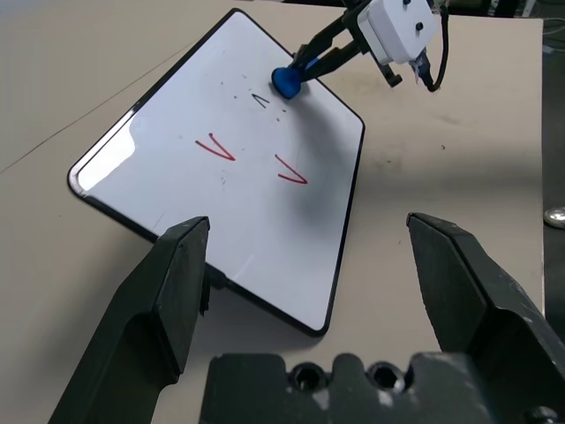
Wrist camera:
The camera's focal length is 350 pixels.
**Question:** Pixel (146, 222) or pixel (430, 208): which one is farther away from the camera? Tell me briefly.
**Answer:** From the camera's viewpoint, the farther of pixel (146, 222) and pixel (430, 208) is pixel (430, 208).

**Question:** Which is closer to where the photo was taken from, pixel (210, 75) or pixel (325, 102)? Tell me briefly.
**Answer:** Between pixel (210, 75) and pixel (325, 102), the lens is nearest to pixel (210, 75).

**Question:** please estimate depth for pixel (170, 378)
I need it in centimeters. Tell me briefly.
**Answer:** The camera is separated from pixel (170, 378) by 8.8 cm.

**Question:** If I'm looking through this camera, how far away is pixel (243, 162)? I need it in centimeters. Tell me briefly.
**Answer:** Relative to the camera, pixel (243, 162) sits at a depth of 28.8 cm.

